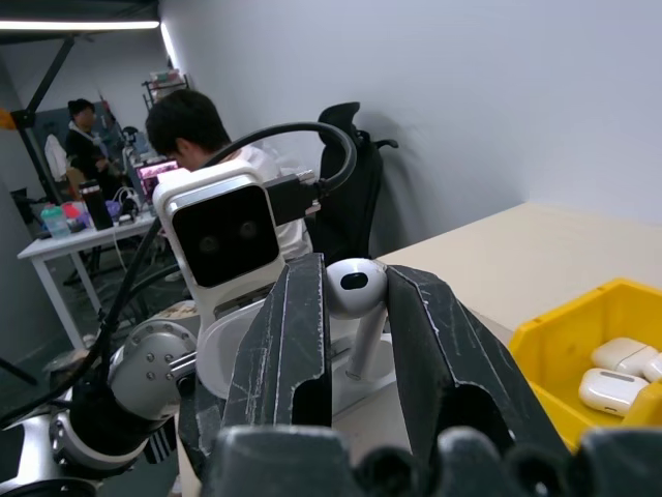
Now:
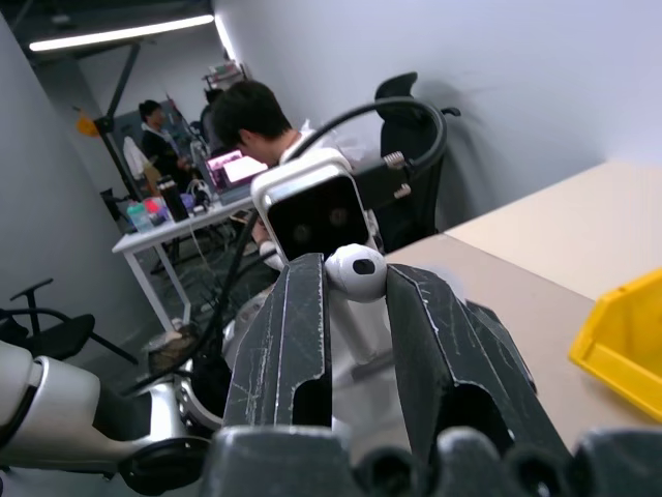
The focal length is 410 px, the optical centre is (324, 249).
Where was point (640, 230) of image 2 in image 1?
[553, 267]
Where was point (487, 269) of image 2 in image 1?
hidden
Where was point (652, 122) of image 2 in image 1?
[563, 170]
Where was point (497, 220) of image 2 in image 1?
[426, 249]
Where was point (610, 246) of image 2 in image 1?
[527, 280]
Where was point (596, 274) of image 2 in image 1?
[514, 306]
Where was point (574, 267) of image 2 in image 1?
[495, 298]
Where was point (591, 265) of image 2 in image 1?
[510, 297]
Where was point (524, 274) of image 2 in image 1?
hidden
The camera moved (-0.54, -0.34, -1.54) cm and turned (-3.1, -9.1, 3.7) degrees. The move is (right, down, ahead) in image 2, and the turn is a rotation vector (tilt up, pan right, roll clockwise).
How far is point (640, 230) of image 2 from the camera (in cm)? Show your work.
Same point in image 1: (553, 267)
Lens distortion: small
With the camera's turn undone = (553, 267) rotated by (3.1, 9.1, -3.7) degrees = (648, 227)
Shift in x = 648 − 640 = 8 px, too small to triangulate
Estimated depth ≈ 54.5 cm
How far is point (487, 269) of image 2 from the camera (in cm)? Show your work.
Same point in image 1: hidden, so can't triangulate
Estimated depth ≈ 58.0 cm
